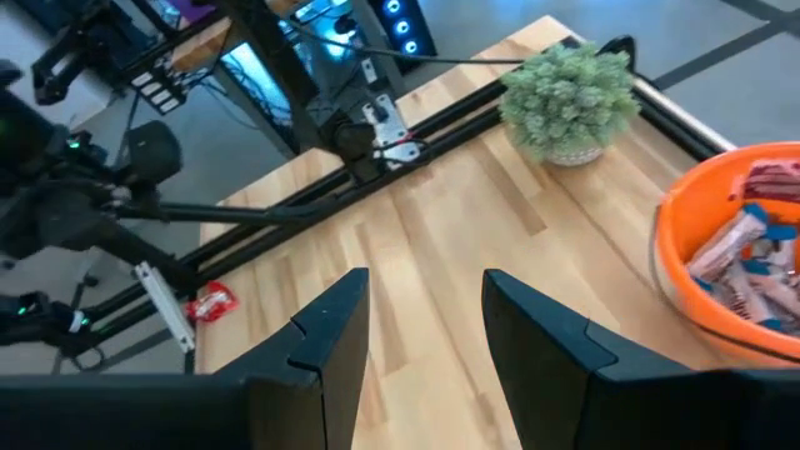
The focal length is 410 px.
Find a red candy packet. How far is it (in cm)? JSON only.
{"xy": [206, 308], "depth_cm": 63.6}
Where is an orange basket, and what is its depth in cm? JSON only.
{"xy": [701, 205], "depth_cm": 34.8}
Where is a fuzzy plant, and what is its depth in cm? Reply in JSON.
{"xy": [568, 105], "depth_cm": 44.6}
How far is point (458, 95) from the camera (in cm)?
70.5
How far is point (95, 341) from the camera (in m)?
0.72
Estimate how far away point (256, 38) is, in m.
0.46
